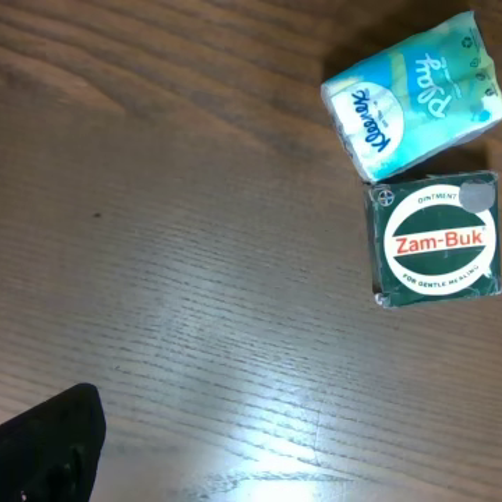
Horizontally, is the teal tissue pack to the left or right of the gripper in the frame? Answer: right
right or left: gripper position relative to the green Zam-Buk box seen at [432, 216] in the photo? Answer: left
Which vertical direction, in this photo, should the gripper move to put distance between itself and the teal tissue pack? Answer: down
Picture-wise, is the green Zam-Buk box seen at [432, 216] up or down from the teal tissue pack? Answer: down
